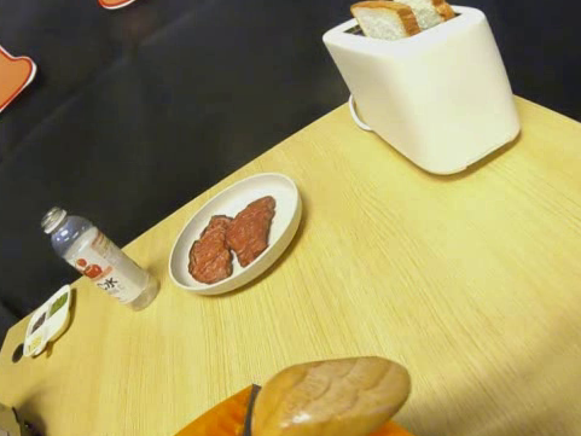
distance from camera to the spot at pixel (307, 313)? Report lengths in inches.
14.2 inches.

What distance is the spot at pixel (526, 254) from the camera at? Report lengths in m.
0.271 meters.

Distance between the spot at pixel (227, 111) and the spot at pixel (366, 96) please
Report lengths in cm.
32.7 centimeters.

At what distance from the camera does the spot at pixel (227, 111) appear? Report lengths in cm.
67.5 centimeters.

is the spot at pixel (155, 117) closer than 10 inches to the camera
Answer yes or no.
No.

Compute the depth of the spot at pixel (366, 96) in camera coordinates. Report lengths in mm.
425 millimeters.

